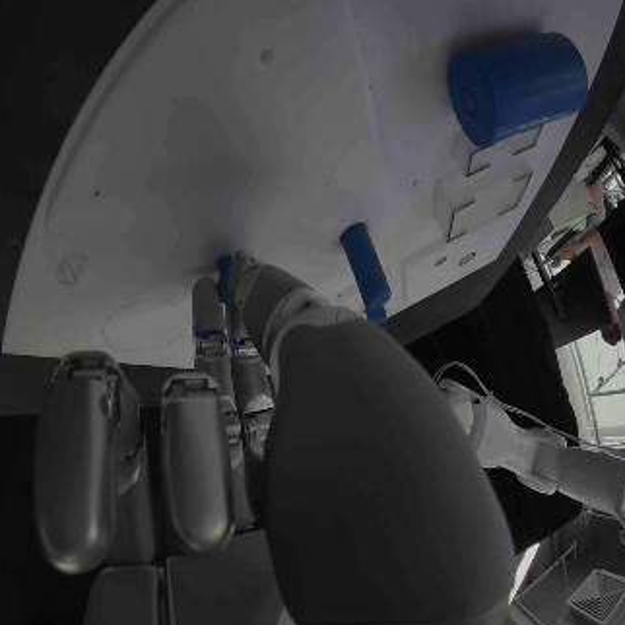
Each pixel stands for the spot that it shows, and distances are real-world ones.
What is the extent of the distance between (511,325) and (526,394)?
319 millimetres

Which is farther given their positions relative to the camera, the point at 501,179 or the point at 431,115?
the point at 501,179

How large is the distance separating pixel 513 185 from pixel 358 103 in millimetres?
136

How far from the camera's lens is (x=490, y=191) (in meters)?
0.146

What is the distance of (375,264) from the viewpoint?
137 mm

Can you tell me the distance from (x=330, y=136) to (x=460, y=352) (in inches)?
56.31

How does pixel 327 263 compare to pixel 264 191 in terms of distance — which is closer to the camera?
pixel 264 191

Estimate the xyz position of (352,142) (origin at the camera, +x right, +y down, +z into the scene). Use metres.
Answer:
(0.016, -0.053, 0.096)

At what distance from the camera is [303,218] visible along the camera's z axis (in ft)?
0.400

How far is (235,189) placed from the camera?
3.68 inches

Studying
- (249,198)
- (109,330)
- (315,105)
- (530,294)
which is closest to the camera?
(315,105)

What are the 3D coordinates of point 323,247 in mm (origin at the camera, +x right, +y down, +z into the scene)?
(6, -30, 149)

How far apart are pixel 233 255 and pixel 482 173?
0.485 ft

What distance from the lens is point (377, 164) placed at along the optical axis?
11.0 centimetres

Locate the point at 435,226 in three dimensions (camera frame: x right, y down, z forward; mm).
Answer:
(101, -60, 202)

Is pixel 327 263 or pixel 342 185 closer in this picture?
pixel 342 185

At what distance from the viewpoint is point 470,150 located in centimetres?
12.0

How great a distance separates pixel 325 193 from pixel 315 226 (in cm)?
1.9

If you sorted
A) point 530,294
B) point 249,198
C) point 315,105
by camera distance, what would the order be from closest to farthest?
point 315,105 < point 249,198 < point 530,294

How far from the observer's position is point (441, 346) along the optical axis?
50.88 inches

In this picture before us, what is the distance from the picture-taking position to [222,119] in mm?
70

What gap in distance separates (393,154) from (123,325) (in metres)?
0.175

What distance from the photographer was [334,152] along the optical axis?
97 millimetres
